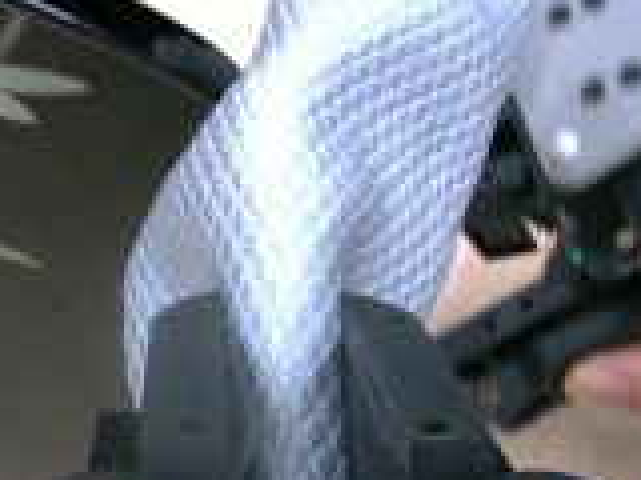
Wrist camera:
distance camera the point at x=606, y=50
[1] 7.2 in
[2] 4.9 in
[1]

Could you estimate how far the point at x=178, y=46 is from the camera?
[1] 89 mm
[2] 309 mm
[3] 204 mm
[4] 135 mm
[4]

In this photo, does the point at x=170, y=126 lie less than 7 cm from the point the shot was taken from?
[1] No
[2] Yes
[1]

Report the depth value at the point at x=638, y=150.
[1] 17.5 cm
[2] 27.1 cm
[1]

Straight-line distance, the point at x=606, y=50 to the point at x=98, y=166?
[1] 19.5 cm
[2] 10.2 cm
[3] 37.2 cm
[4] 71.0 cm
[2]

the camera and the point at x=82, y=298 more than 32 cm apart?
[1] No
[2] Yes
[1]

